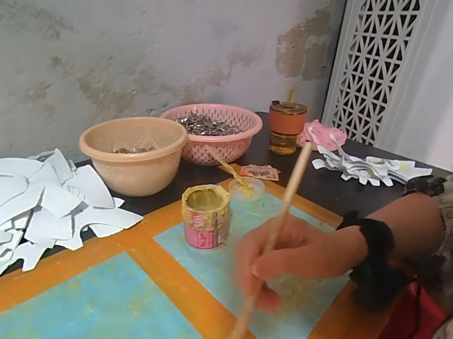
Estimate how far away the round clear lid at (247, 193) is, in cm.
53.2
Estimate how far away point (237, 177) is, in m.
0.541
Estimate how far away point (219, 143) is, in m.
0.613
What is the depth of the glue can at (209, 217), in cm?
40.7
